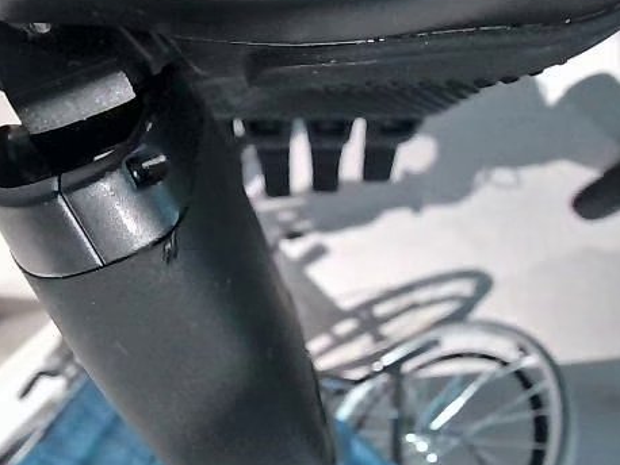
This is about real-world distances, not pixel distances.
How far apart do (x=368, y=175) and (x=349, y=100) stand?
7.6 centimetres

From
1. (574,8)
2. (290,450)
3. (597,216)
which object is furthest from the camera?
(597,216)

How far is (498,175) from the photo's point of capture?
0.65 metres

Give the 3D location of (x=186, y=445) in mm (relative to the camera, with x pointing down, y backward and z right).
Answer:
(46, -83, -27)

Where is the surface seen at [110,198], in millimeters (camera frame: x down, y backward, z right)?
(-5, -59, -30)

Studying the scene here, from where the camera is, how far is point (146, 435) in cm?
8.6

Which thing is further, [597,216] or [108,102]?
[597,216]

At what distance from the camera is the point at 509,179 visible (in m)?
0.66

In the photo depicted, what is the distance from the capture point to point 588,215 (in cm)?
65.1

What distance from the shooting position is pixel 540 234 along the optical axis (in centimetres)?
68.7

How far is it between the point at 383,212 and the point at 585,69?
1.074 feet

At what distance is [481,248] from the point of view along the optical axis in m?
0.71

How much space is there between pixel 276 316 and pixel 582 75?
653 millimetres

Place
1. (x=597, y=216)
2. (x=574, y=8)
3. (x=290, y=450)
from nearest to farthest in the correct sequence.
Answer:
(x=574, y=8) < (x=290, y=450) < (x=597, y=216)

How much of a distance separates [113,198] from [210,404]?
4.5 centimetres

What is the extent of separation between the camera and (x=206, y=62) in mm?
67

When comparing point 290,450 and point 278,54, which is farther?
point 290,450

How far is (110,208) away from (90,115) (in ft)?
0.05

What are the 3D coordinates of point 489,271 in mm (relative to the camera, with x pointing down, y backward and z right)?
(68, -726, 307)

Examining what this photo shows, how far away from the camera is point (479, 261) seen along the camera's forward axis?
722mm

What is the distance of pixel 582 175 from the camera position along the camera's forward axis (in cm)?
63.3
